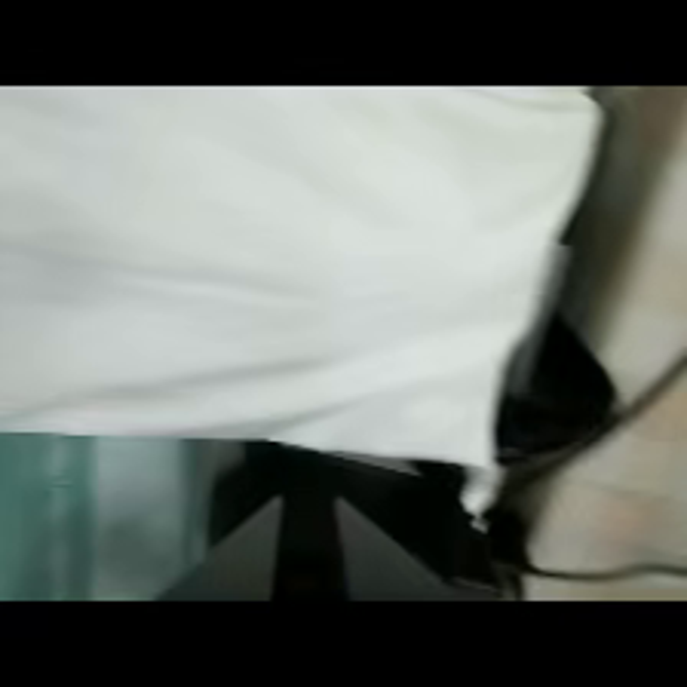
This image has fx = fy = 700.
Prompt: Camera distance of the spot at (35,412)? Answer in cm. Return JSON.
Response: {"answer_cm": 37.0}

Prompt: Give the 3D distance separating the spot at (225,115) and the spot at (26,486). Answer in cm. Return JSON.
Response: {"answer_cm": 23.0}

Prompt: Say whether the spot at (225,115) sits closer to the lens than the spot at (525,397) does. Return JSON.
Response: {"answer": true}

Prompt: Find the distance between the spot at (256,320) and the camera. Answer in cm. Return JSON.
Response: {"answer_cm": 35.8}

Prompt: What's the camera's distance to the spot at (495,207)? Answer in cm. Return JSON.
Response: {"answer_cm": 34.4}

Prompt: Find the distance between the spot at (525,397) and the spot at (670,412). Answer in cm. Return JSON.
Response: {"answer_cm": 9.0}

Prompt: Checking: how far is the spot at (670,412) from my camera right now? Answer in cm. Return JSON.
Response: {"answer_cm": 41.3}

